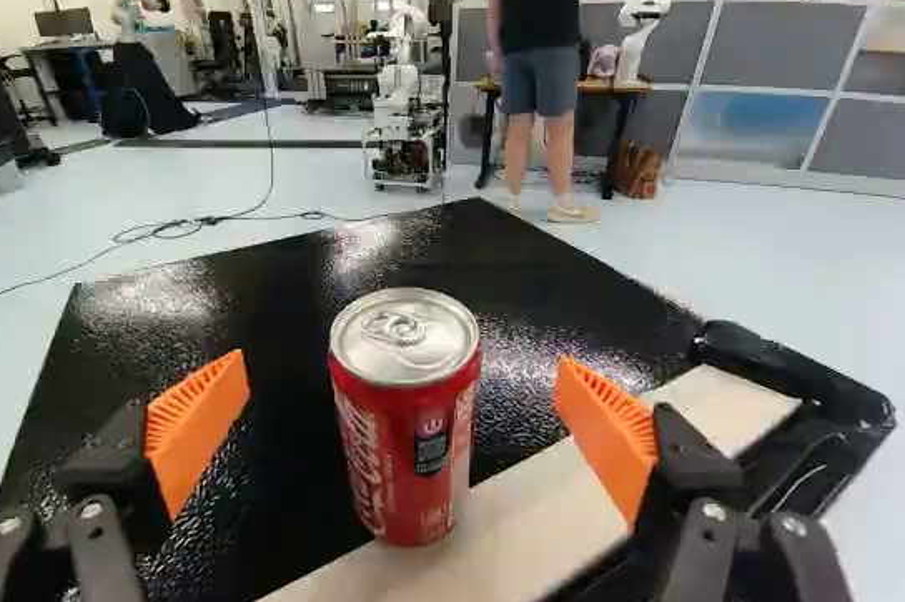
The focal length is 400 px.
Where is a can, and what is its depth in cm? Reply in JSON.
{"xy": [405, 343], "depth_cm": 13.8}
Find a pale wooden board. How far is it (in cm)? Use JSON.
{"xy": [541, 521], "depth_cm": 18.4}
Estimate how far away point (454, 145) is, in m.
3.479
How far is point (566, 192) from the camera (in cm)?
245.4
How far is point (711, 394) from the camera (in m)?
0.246
